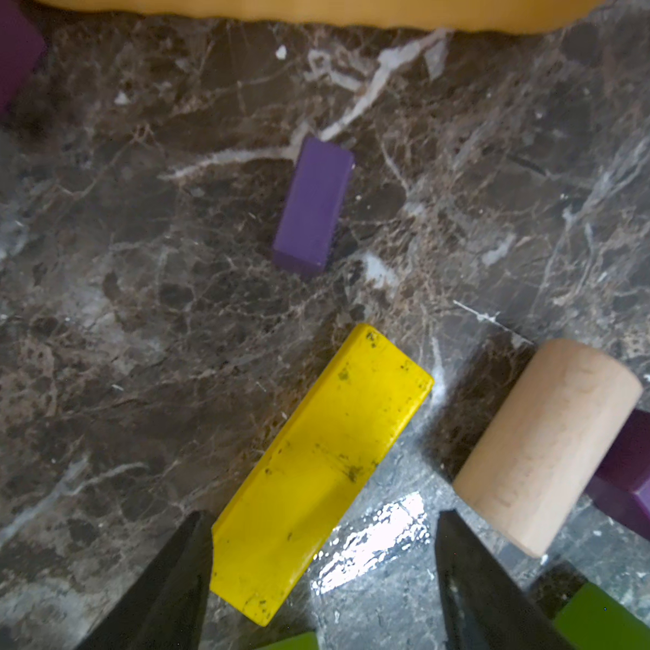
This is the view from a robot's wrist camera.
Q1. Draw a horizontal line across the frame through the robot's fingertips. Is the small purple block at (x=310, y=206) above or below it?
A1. The small purple block at (x=310, y=206) appears above the robot's fingertips in the frame.

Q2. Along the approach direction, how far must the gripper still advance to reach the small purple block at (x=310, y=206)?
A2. That'd be 1.5 in.

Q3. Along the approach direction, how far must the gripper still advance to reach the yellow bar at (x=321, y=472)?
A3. That'd be 0.8 in.

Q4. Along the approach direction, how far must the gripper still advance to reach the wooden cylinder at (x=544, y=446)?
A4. That'd be 0.7 in.

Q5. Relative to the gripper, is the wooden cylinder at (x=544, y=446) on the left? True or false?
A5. False.

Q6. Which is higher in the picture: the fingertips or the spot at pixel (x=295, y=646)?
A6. The fingertips are higher in the picture.

